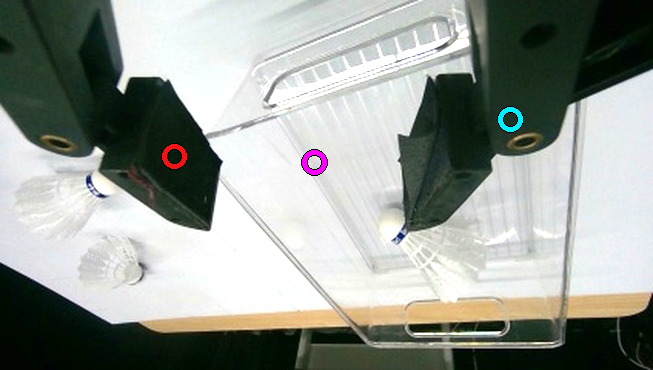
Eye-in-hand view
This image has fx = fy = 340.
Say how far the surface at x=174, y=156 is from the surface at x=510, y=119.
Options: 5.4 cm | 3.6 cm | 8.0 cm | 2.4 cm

8.0 cm

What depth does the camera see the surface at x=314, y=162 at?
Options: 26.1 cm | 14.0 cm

26.1 cm

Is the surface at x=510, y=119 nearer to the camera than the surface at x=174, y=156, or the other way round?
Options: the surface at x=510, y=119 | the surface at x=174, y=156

the surface at x=510, y=119

